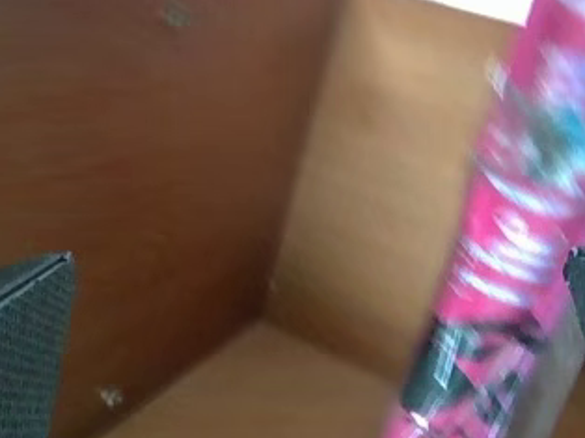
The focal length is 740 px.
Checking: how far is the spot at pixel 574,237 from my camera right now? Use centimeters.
The spot at pixel 574,237 has a depth from the camera of 12 centimeters.
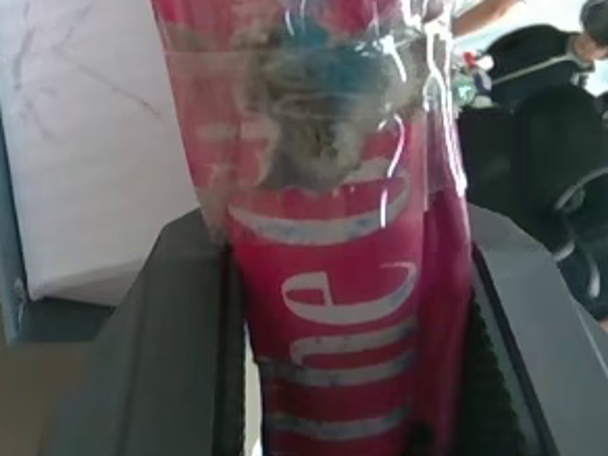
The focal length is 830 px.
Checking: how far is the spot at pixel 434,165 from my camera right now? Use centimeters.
The spot at pixel 434,165 has a depth from the camera of 7 centimeters.
